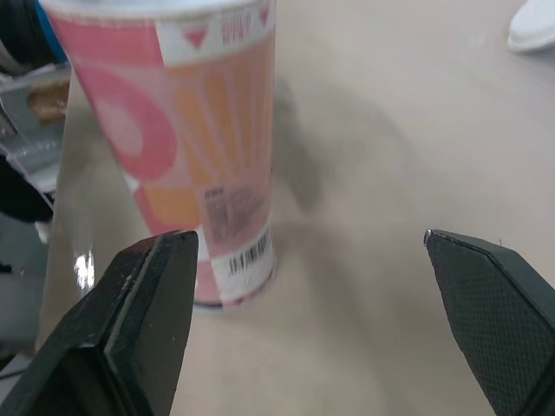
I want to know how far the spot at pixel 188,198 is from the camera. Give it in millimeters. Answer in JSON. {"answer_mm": 121}
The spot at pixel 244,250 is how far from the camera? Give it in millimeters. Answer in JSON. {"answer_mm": 155}
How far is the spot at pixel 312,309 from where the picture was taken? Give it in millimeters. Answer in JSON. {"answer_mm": 178}
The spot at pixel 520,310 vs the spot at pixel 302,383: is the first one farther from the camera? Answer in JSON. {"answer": false}
